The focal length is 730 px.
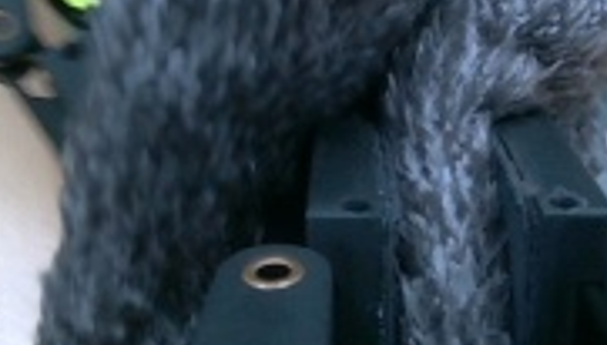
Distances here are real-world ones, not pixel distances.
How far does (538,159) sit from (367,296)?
2.4cm

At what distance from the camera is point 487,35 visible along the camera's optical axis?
82 mm

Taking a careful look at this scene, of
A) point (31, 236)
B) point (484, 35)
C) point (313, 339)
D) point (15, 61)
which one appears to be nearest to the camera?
point (313, 339)

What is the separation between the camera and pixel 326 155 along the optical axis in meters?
0.08

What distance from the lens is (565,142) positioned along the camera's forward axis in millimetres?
83

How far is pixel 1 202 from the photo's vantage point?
0.744 ft

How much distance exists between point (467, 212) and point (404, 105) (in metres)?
0.01

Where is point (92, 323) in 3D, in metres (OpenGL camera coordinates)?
(-0.025, -0.018, -0.093)

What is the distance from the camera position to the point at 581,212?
0.232 feet

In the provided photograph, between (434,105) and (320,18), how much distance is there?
17mm

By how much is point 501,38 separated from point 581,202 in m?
0.02

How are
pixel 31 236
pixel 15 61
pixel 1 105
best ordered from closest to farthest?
pixel 15 61 → pixel 31 236 → pixel 1 105

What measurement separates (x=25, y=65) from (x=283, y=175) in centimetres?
5.2

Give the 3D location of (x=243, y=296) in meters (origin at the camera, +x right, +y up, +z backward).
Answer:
(-0.005, -0.011, -0.068)

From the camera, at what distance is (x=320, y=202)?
0.08 meters

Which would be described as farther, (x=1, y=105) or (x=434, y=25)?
(x=1, y=105)

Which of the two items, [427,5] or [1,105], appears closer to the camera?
[427,5]

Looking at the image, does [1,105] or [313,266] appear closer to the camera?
[313,266]

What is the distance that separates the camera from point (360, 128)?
0.09 m

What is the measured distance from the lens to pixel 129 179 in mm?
82

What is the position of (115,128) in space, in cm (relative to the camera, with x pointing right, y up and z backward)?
(-2.0, 0.5, -8.0)

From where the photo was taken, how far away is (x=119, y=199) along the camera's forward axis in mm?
84

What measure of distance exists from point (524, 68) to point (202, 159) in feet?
0.13
